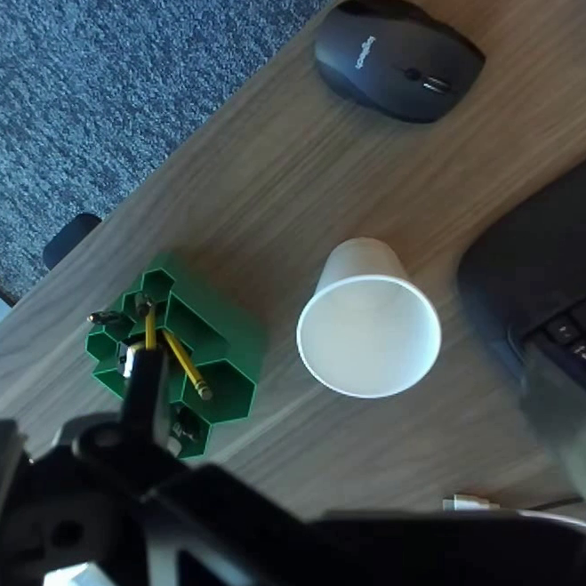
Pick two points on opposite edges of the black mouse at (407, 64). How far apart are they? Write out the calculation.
Real size ~ 10.2 cm
Edge pixels: (323, 22), (465, 93)
Size in the image = sqrt((465 - 323)**2 + (93 - 22)**2) = 159 px
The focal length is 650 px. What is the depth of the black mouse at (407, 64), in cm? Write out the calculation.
Depth = focal length * real size / size in the image = 650 * 10.2 / 159 = 41.7 cm
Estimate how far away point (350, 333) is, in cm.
46.8
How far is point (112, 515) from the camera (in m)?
0.110
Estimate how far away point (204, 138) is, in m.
0.478
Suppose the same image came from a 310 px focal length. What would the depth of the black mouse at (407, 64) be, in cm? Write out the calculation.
Depth = focal length * real size / size in the image = 310 * 10.2 / 159 = 19.9 cm
